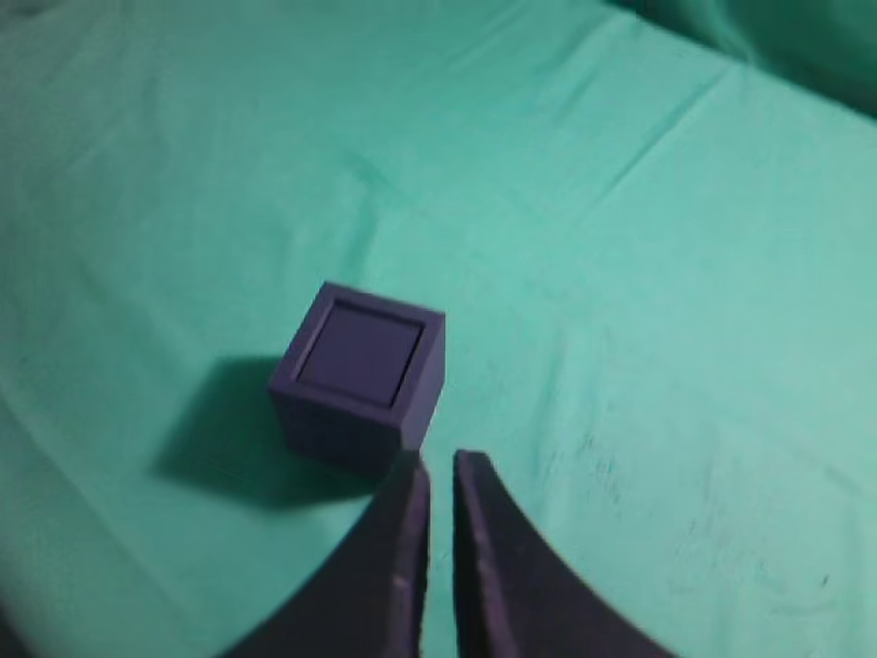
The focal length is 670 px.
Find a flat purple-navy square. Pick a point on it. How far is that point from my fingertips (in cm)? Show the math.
Where the fingertips would meet: pixel (435, 445), depth ≈ 12.1 cm
Flat purple-navy square: pixel (358, 355), depth ≈ 38.4 cm
Forward = object depth − fingertip depth = 38.4 − 12.1 = 26.3 cm
Right of the fingertips ≈ -4.6 cm
Down from the fingertips ≈ 0.4 cm
Total distance = √(forward² + right² + down²) = √(26.3² + (-4.6)² + 0.4²) = 26.7 cm
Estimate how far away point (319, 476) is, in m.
0.420
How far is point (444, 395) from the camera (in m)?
0.460
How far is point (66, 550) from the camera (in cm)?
39.4
